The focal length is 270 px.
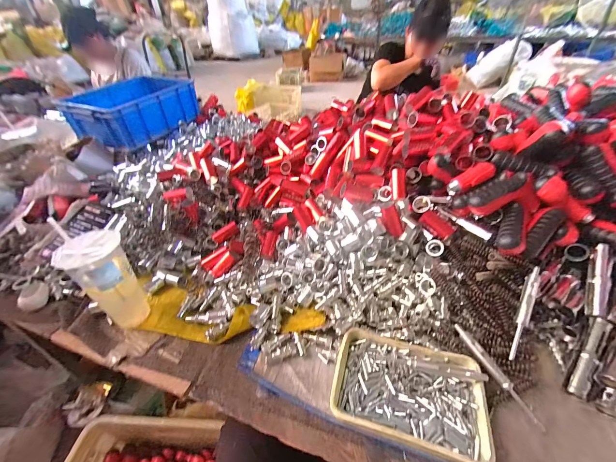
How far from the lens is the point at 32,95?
5.023 ft

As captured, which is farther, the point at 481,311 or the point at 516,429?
the point at 481,311

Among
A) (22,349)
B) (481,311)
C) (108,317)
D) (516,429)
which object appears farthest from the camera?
(22,349)

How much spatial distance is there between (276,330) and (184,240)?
318 millimetres

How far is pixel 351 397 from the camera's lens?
395mm

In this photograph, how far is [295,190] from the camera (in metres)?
0.670

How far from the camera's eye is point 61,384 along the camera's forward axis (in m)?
0.828

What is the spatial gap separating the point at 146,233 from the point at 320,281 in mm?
402

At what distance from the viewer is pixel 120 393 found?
90.3 centimetres

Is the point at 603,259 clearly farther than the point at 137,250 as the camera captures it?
No

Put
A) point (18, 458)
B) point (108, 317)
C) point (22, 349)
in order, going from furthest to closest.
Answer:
point (22, 349)
point (18, 458)
point (108, 317)

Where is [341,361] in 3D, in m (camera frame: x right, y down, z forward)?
(0.051, 0.199, 0.419)

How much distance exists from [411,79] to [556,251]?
113.4cm

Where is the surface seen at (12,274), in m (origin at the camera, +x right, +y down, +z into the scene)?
(-0.627, 0.093, 0.580)

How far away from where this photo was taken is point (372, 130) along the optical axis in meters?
0.644

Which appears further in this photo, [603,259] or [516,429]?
[603,259]

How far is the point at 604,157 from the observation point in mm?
454

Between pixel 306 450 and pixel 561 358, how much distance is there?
427 millimetres

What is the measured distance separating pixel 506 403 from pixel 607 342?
18.3 centimetres

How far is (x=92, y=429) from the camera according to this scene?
2.091ft

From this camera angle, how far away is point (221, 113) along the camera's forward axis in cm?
116.6

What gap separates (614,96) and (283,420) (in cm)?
86.4

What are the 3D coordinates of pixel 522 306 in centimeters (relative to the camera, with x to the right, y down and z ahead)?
(34.5, 12.1, 44.0)
